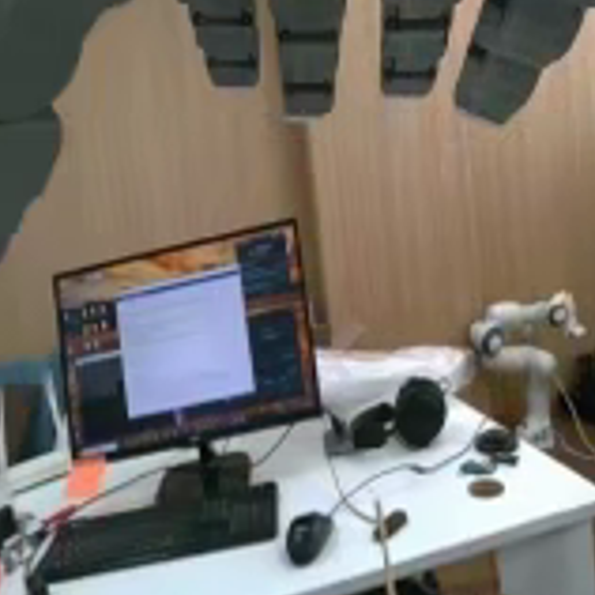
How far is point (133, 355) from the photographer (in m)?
1.06

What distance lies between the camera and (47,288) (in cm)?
254.5

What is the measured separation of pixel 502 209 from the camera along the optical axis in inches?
109.50

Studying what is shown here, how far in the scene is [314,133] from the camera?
8.166 ft

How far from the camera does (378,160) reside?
256.0 centimetres

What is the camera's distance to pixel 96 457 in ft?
3.45

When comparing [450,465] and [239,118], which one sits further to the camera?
[239,118]

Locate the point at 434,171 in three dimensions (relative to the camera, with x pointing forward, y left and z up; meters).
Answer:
(2.639, -0.690, 0.481)

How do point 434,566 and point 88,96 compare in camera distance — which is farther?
point 88,96

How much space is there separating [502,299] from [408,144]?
0.82 m

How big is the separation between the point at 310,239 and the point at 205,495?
1859 mm

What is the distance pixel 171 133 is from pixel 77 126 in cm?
47.5

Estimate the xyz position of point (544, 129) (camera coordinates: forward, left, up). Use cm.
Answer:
(281.4, -131.6, 67.6)

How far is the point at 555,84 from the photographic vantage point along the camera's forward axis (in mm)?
2809

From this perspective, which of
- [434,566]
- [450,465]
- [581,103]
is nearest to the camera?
[434,566]

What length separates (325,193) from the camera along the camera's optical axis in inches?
98.89

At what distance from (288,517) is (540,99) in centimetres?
253.2

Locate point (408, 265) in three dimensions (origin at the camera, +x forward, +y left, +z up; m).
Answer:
(2.628, -0.555, 0.122)

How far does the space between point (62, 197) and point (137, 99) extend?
53.7 cm

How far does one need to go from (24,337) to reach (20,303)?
13.0 cm

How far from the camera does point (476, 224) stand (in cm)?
273.0

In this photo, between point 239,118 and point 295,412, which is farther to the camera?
point 239,118

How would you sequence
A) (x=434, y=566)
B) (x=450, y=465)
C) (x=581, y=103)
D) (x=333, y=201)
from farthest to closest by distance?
(x=581, y=103)
(x=333, y=201)
(x=450, y=465)
(x=434, y=566)
